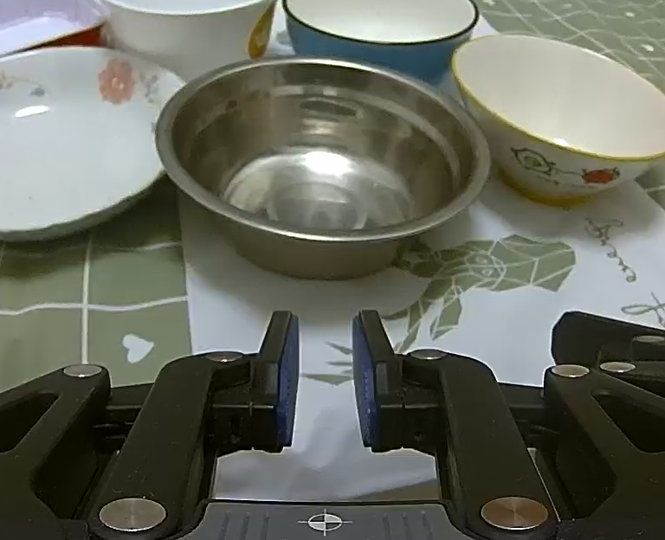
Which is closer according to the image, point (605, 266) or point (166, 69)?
point (605, 266)

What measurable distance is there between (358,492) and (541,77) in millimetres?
304

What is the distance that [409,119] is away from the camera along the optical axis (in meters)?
0.367

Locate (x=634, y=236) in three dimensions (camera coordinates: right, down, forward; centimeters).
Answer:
(17.9, -1.5, 35.6)

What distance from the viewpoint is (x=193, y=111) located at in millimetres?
334

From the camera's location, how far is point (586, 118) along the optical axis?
0.404 metres

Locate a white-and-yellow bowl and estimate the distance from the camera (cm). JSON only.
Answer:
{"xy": [568, 118], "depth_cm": 40.9}

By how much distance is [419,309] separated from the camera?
30.6 centimetres

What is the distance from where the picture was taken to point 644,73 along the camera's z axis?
524 millimetres

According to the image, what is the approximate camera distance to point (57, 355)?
264 mm

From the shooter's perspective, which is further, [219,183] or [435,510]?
[219,183]

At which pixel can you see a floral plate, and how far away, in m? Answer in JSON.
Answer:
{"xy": [22, 144], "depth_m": 0.366}

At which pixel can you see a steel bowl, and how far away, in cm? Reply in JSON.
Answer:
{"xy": [321, 170], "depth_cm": 37.7}

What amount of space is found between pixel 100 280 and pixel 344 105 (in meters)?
0.176

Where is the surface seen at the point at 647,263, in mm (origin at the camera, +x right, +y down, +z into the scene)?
(179, 1, 340)

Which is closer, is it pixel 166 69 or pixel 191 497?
pixel 191 497

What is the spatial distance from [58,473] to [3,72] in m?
0.393

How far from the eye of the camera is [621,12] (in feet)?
2.148

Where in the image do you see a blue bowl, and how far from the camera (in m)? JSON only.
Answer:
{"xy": [377, 23], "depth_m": 0.476}

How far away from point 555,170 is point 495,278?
0.226 ft

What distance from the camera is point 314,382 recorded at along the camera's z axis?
27.2 centimetres
